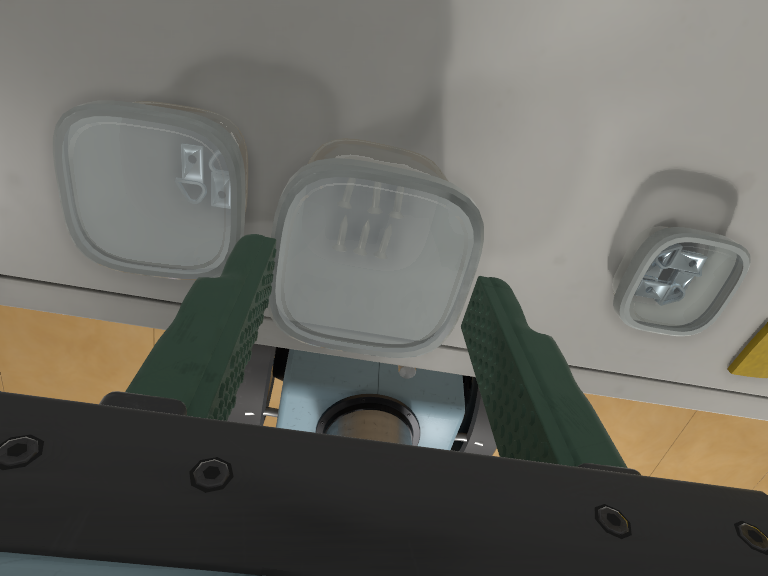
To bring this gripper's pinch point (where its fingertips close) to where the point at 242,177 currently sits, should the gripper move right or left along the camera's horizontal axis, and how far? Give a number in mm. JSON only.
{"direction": "left", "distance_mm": 49}

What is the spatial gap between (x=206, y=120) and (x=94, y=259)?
0.234 ft

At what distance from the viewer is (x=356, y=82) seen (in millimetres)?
198

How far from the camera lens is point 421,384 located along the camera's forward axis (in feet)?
3.033

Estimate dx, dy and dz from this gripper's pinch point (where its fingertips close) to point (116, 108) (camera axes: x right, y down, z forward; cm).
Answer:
(-8.6, -5.9, 1.0)

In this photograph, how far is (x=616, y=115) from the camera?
0.209m

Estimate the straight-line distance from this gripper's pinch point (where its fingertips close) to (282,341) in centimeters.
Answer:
12.5

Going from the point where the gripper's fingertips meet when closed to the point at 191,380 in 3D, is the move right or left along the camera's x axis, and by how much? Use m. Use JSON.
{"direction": "left", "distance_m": 0.030}

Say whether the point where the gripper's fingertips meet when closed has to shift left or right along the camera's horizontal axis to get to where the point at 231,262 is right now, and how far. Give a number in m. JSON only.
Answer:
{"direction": "left", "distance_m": 0.036}

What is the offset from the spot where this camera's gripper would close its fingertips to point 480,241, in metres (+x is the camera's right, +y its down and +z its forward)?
(0.036, -0.015, 0.015)

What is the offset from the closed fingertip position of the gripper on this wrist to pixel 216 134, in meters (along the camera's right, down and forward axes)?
(-0.054, -0.052, 0.015)

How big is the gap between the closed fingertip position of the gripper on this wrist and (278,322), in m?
0.047

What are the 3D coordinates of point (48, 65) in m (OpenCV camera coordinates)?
(-0.131, -0.087, 0.191)

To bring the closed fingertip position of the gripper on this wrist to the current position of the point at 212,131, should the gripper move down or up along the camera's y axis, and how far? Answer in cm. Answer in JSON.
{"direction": "up", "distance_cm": 5.3}

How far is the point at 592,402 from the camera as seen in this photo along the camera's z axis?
4.627 feet

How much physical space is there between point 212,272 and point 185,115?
0.059 meters

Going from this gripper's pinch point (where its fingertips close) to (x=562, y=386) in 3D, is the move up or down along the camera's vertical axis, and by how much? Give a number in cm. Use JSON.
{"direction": "down", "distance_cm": 2.3}

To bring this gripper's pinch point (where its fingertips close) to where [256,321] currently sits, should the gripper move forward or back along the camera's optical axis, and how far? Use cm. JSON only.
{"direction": "back", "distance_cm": 3.0}

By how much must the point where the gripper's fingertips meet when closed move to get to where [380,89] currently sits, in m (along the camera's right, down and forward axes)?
(0.002, -0.080, 0.047)

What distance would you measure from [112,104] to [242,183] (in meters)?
0.048
